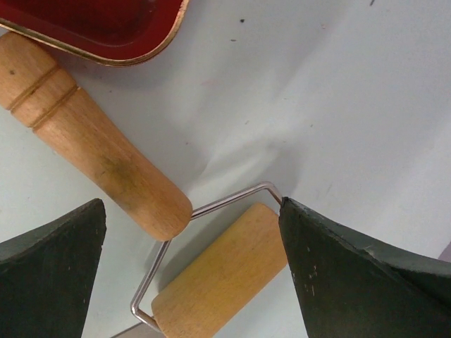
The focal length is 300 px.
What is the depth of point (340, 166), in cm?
22.7
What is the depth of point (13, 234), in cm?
15.7
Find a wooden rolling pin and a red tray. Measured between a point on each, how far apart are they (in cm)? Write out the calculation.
Wooden rolling pin: pixel (21, 75), depth ~ 11.6 cm
Red tray: pixel (116, 32), depth ~ 14.2 cm
Offset in the image plane ~ 4.2 cm
Depth offset = 14.2 - 11.6 = 2.6 cm
Total distance = sqrt(offset in the image plane**2 + depth offset**2) = sqrt(4.2**2 + 2.6**2) = 4.9 cm
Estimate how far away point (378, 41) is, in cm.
20.3
